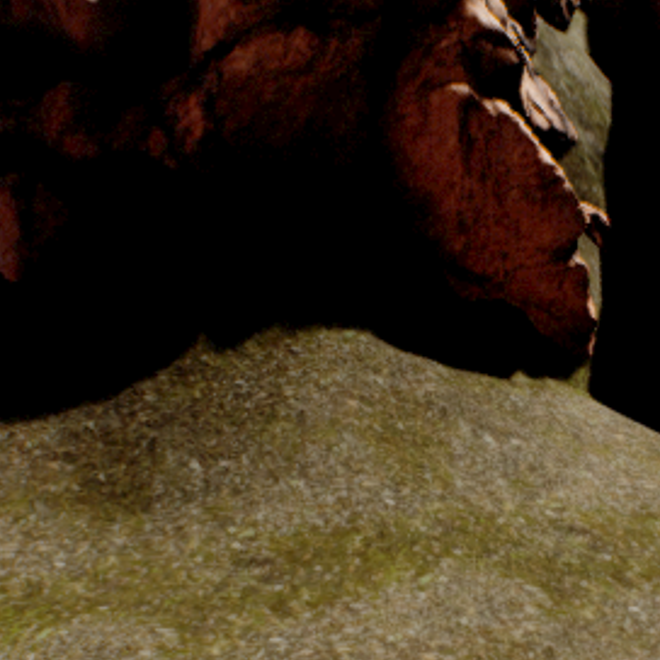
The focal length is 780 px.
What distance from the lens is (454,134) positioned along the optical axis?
9959 millimetres

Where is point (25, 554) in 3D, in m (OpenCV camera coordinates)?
(-2.71, 2.10, 7.52)

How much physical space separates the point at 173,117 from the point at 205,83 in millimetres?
669

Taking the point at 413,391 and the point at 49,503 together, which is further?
the point at 413,391

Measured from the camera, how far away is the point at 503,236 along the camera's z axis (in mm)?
10013

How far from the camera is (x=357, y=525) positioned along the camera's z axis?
728cm

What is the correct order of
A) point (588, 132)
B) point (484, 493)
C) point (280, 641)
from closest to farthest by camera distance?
point (280, 641), point (484, 493), point (588, 132)

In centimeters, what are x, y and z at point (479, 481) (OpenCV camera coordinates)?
(154, 158, 781)

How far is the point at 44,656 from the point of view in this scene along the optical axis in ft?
20.0

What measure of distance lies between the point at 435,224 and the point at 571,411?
295 centimetres

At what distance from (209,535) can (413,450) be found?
2202mm

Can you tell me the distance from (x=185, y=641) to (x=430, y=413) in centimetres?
363

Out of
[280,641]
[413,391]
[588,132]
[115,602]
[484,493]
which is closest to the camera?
[280,641]

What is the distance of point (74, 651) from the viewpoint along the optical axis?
6.04 metres

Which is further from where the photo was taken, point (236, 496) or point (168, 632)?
point (236, 496)

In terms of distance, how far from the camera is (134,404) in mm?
8763

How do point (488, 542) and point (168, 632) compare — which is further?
point (488, 542)

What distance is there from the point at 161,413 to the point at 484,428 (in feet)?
11.1

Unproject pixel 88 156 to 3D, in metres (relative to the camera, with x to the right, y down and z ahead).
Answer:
(-2.80, -1.96, 10.99)

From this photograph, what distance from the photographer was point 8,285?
391 inches

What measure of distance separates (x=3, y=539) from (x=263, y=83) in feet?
19.3

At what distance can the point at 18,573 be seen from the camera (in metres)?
7.27

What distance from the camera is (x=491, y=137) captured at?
9.98 metres
